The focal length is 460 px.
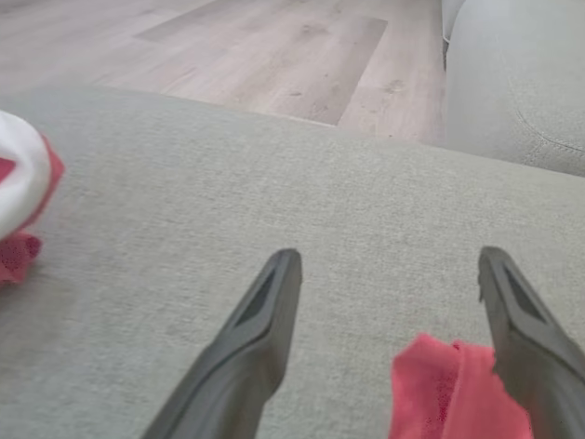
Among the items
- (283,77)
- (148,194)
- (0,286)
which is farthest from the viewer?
(283,77)

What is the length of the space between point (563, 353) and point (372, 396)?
9.7 cm

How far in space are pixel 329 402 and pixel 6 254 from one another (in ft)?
0.432

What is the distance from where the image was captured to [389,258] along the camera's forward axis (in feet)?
0.690

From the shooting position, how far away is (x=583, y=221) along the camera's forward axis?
0.246m

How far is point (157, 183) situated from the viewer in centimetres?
25.8

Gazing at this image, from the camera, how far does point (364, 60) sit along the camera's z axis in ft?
5.261

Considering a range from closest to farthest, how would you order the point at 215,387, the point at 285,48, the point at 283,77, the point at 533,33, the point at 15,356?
the point at 215,387 → the point at 15,356 → the point at 533,33 → the point at 283,77 → the point at 285,48

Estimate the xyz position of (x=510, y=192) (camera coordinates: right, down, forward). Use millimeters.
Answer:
(138, -18, 271)

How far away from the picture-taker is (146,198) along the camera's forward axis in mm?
245

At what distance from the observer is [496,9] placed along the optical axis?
0.948 metres

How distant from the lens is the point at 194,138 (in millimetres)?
307

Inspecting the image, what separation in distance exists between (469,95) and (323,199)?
61.1 cm

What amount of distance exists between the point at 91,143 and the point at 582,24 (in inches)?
36.32

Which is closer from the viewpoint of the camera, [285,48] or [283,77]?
[283,77]

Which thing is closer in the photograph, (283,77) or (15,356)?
(15,356)

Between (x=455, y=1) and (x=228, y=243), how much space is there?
1.688 meters

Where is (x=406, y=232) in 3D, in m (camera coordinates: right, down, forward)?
(0.058, 0.007, 0.227)

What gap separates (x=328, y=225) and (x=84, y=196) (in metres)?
0.120

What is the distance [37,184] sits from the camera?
6.63 inches

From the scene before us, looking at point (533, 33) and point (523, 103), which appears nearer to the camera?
point (523, 103)

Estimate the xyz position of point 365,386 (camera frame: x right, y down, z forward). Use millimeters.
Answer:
(26, 59, 157)

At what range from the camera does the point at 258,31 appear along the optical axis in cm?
174.2
